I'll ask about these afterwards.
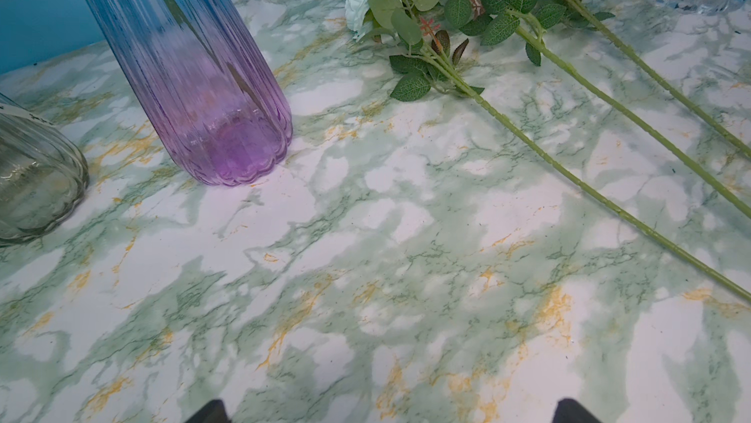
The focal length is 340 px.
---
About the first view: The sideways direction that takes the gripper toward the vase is left.
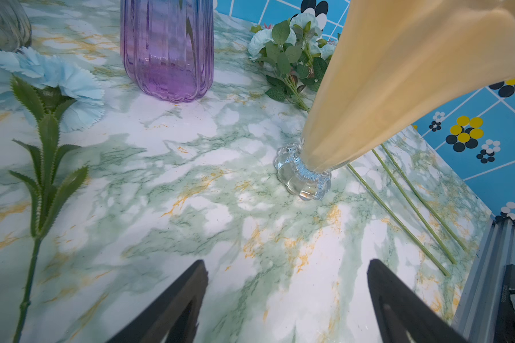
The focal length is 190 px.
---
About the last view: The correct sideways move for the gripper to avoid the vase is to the right.
